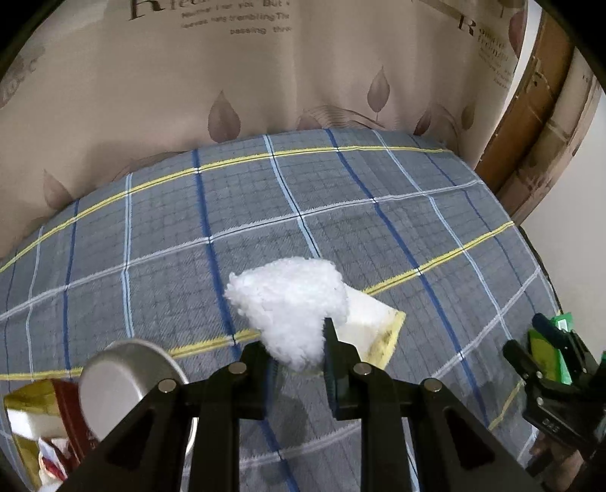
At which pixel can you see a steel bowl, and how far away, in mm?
[125,382], 118 mm

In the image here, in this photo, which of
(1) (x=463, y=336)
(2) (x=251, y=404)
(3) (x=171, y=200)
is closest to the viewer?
(2) (x=251, y=404)

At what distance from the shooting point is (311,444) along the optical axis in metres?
0.145

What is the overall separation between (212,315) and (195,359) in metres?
0.043

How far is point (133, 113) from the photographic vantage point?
7.50 inches

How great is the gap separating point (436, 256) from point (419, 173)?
0.171 meters

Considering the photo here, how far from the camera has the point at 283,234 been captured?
0.802ft

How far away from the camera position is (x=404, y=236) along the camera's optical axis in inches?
10.33

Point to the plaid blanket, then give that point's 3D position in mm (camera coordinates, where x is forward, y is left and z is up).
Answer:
(341,211), at (269, -50, 58)

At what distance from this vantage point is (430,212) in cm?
29.2

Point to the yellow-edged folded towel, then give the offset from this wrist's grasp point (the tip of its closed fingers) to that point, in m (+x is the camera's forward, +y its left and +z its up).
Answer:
[373, 322], offset (0.043, -0.059, -0.014)

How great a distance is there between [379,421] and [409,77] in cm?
47.6

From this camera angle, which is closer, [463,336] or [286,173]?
[463,336]

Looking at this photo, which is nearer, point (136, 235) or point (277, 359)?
point (277, 359)

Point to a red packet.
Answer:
(64, 416)

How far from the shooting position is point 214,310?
7.77 inches

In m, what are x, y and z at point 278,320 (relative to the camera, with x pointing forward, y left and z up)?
(0.100, 0.009, -0.026)

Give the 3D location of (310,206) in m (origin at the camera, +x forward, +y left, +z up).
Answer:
(0.267, -0.013, 0.063)

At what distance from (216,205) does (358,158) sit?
224mm

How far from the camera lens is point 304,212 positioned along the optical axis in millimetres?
262

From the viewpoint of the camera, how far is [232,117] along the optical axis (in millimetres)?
268
